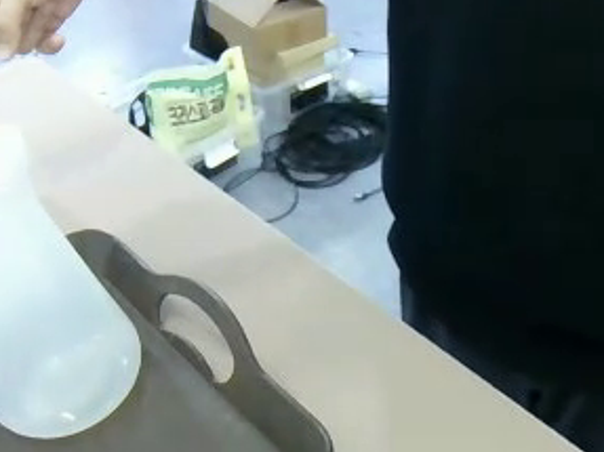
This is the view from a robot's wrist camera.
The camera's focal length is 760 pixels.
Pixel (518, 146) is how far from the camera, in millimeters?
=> Around 453 mm.
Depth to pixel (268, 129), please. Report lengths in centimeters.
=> Approximately 221.9 cm.
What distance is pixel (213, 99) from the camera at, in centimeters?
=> About 198.4 cm.
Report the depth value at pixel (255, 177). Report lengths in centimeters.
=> About 211.5 cm from the camera.
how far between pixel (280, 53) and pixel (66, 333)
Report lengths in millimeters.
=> About 1848 mm.
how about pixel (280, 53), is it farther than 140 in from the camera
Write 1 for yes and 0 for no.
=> 0
